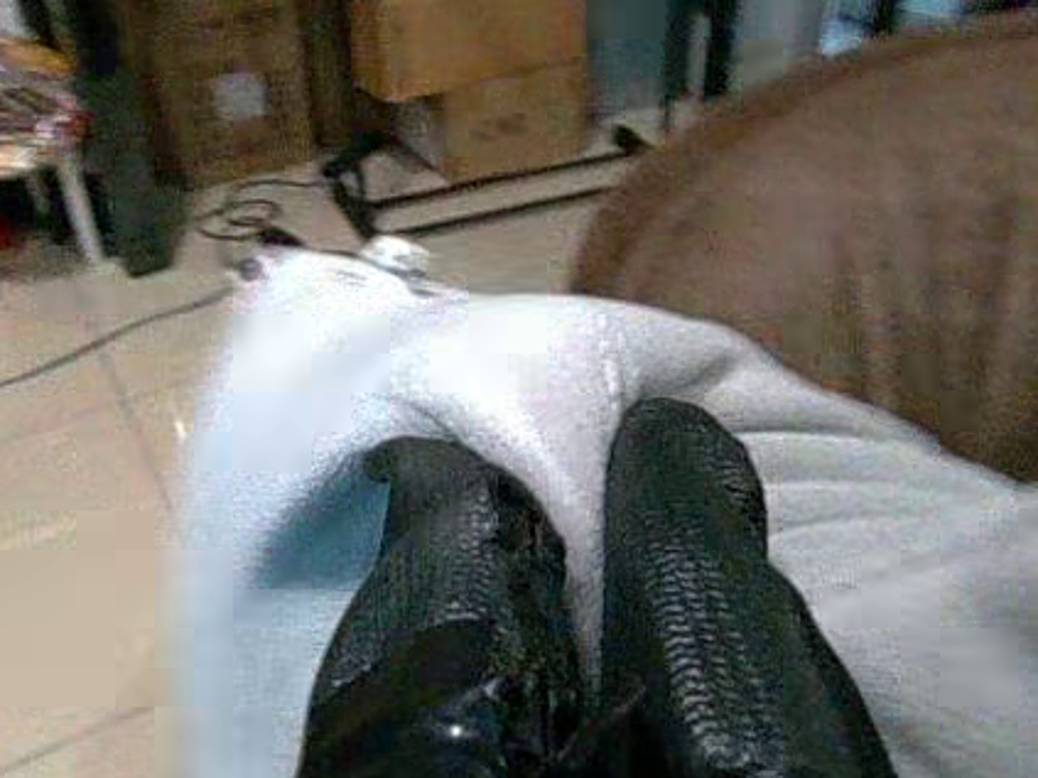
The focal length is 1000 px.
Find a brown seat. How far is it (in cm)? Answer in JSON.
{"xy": [985, 224], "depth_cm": 62.6}
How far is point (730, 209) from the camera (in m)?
0.653
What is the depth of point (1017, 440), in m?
0.648
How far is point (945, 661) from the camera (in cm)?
8.5
